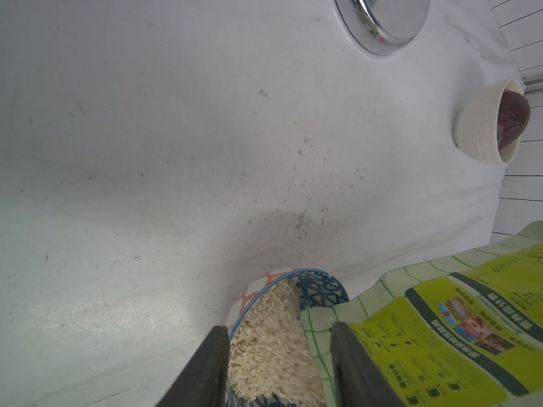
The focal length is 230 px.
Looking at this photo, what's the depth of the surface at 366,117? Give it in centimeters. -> Roughly 26.2 cm from the viewpoint.
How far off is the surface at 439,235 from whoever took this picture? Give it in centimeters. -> It's about 38.7 cm away.
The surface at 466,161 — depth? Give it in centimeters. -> 40.8 cm, roughly.
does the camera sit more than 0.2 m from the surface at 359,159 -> yes
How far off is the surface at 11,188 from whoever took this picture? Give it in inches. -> About 4.8 in.
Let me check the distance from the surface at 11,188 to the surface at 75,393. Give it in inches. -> Around 5.0 in.
